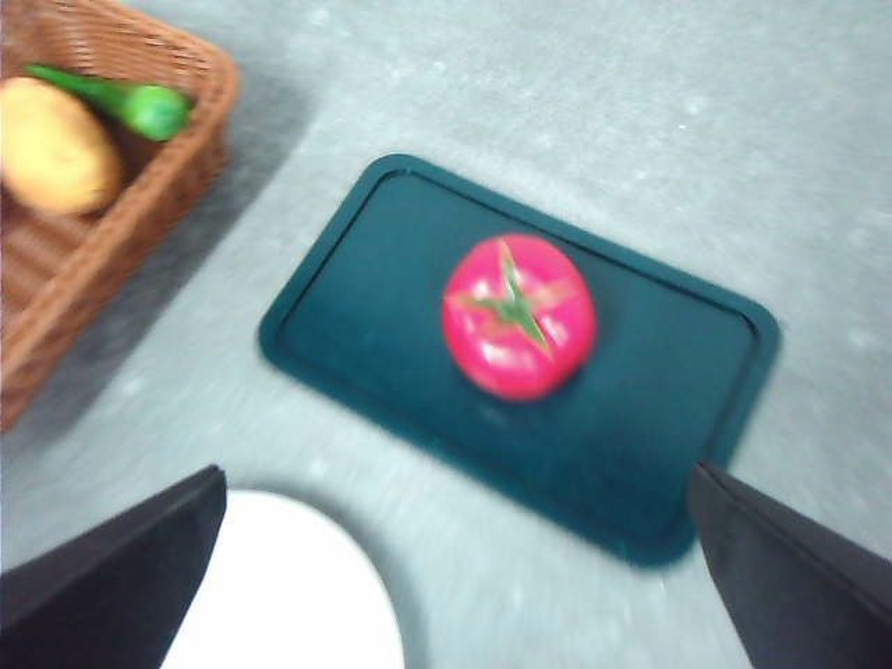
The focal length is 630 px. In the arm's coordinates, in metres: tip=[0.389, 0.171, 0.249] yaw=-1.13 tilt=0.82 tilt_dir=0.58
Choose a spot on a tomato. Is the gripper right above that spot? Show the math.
Tomato: at (519, 315)
Where the gripper would land: (513, 575)
Error right in the picture ≈ 0.009 m
Error up in the picture ≈ 0.106 m
Picture right, in the arm's axes = (cos(yaw), sin(yaw)) = (cos(-1.13), sin(-1.13)) = (0.427, -0.904)
Picture up, in the arm's axes = (-sin(yaw), cos(yaw)) = (0.904, 0.427)
Move = error right × picture right + error up × picture up = 0.009 × (0.427, -0.904) + 0.106 × (0.904, 0.427) = (0.100, 0.037) m
New position = tip + move = (0.389, 0.171) + (0.100, 0.037) = (0.489, 0.208) m
Distance to move = √(0.100² + 0.037²) = 0.107 m
Lined up (within 0.02 m)? 0.107 ≥ 0.02, so no
